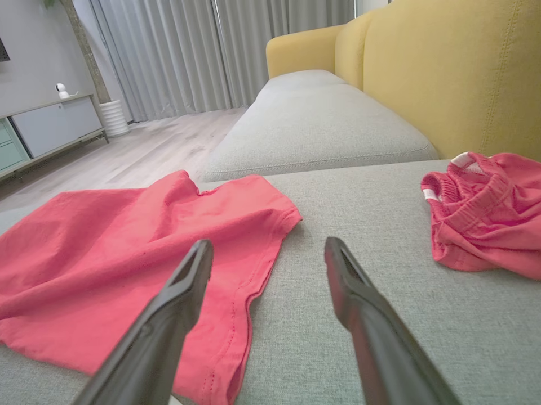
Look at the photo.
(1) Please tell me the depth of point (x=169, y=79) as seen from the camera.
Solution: 3.63 meters
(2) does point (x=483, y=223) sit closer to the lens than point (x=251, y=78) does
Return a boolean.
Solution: true
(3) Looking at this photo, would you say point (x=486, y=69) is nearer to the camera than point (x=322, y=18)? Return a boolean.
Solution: true
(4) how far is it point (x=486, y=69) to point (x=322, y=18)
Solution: 3.25 meters
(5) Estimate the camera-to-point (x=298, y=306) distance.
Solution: 0.21 meters
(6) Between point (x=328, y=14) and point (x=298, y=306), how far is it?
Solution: 3.71 meters
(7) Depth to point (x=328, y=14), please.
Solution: 3.17 meters
